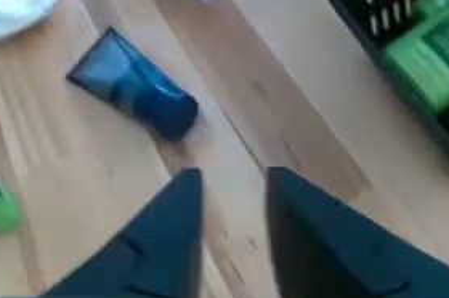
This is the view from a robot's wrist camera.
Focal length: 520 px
Estimate the dark tube at pixel <114, 72>'s real width, not how big it looks in the image. Give it in centimeters. -> It measures about 3.2 centimetres.
What is the distance between the camera and the dark tube at pixel <114, 72>? Give it in centimeters. -> About 32.0 centimetres from the camera.
